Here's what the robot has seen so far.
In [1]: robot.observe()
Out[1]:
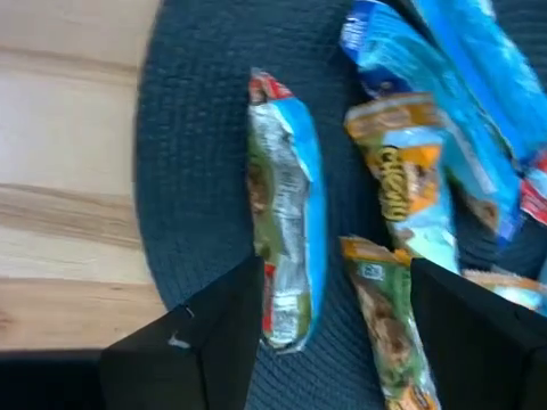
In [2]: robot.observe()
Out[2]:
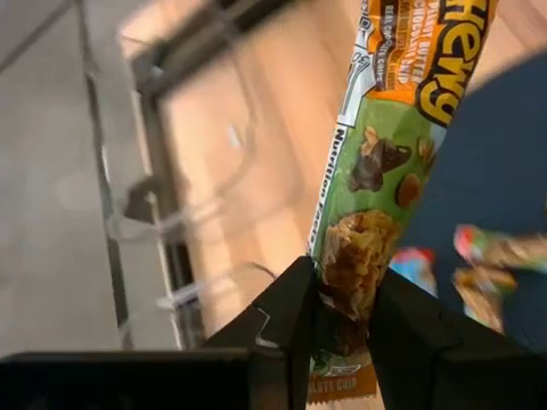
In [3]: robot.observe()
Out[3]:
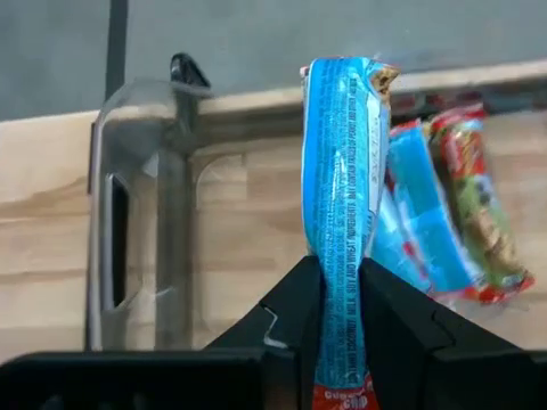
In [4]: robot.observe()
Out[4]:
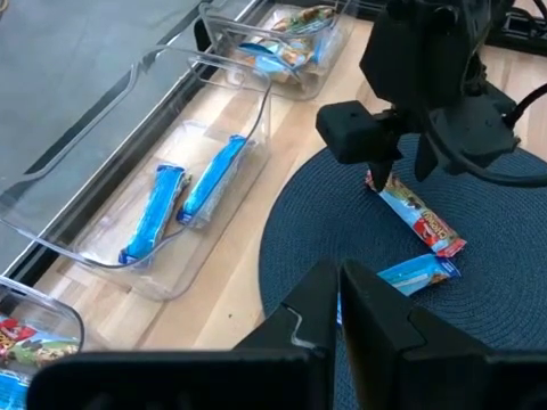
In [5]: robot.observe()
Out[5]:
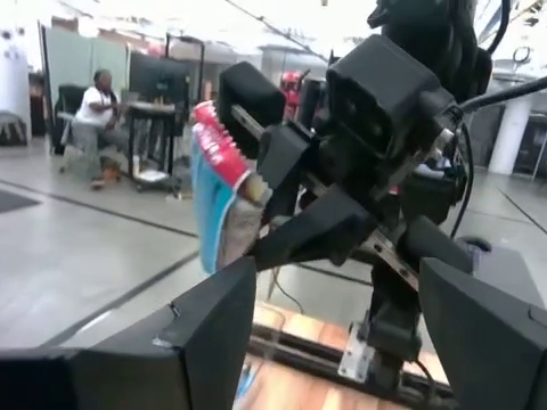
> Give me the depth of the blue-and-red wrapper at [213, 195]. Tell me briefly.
Its depth is about 12.2cm.
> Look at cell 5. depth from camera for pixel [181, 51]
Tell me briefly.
Around 536.0cm.
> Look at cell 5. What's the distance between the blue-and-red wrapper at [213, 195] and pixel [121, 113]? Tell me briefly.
Estimated: 501.5cm.
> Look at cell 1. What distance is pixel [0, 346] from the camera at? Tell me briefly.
Close to 18.8cm.
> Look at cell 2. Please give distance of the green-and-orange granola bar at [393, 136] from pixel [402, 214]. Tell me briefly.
Just about 1.8cm.
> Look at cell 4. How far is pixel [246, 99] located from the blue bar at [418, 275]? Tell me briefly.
About 33.8cm.
